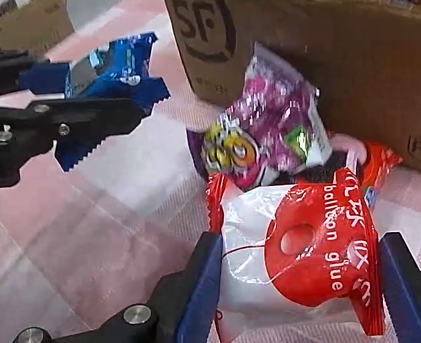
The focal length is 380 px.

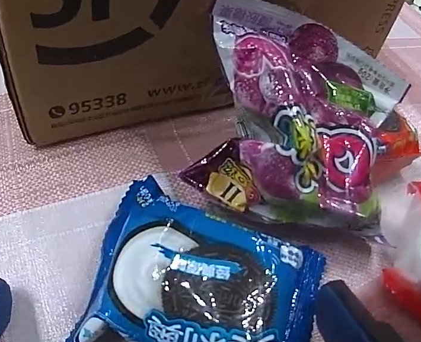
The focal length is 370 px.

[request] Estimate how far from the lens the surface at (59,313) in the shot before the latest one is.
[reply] The z-distance from the camera to the surface at (59,313) in the shot before the latest one is 23.3cm.
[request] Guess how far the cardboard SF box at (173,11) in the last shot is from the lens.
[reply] From where the picture was taken, the cardboard SF box at (173,11) in the last shot is about 14.9cm away.
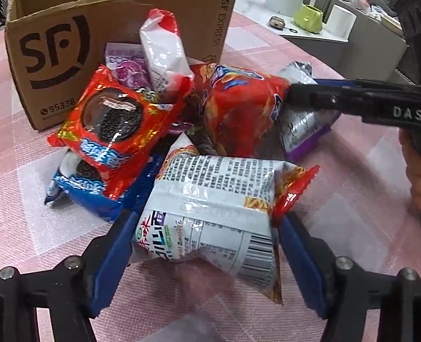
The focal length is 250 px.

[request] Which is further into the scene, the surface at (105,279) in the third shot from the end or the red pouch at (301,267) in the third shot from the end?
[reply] Between the surface at (105,279) in the third shot from the end and the red pouch at (301,267) in the third shot from the end, the one lying at greater depth is the surface at (105,279) in the third shot from the end.
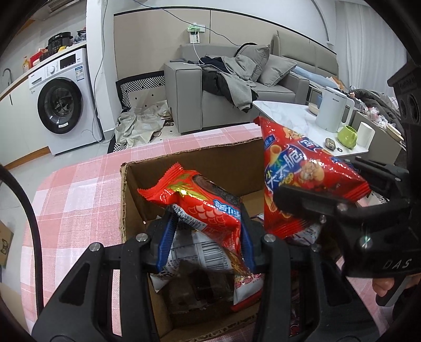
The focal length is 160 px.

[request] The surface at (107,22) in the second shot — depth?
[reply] The range from the camera to the surface at (107,22) in the second shot is 14.0cm.
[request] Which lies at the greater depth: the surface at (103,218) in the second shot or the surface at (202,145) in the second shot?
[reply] Comparing the surface at (103,218) in the second shot with the surface at (202,145) in the second shot, the object at greater depth is the surface at (202,145) in the second shot.
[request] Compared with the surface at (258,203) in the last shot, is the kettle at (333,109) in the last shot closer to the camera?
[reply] No
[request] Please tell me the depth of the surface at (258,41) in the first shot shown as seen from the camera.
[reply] Seen from the camera, the surface at (258,41) in the first shot shown lies at a depth of 24.5cm.
